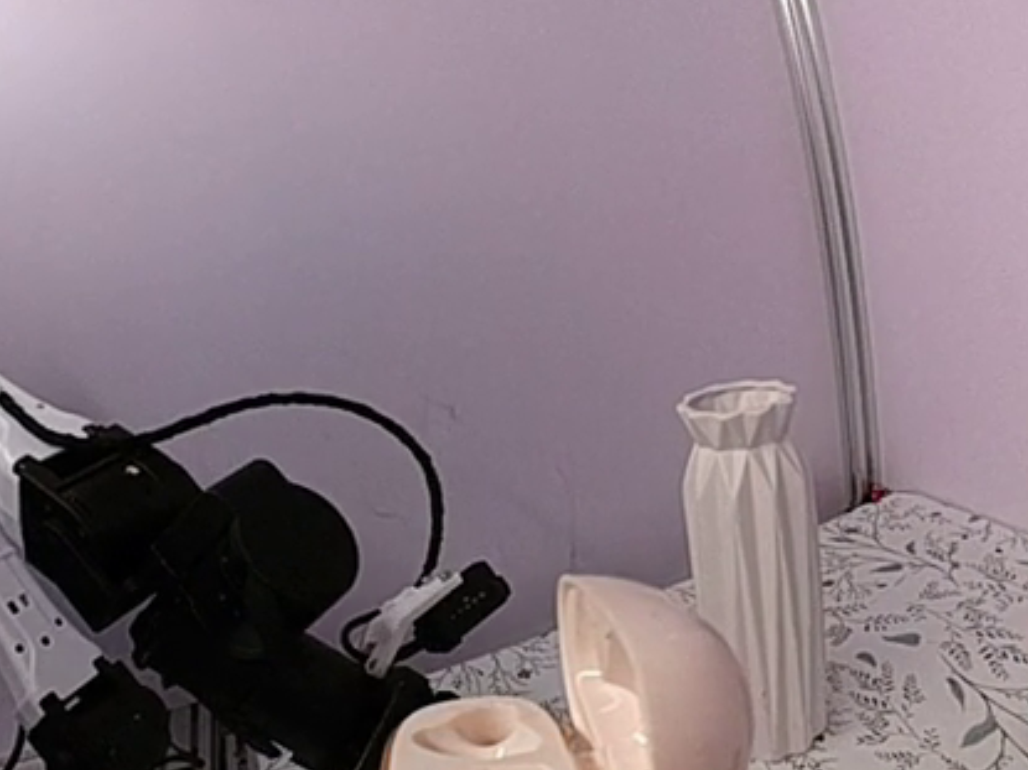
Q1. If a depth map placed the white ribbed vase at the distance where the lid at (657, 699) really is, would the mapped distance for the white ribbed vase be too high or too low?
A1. too low

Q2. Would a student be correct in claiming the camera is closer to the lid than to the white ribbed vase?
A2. yes

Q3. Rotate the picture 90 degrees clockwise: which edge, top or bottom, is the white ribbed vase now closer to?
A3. bottom

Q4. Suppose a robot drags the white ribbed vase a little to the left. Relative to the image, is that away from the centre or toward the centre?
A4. toward the centre

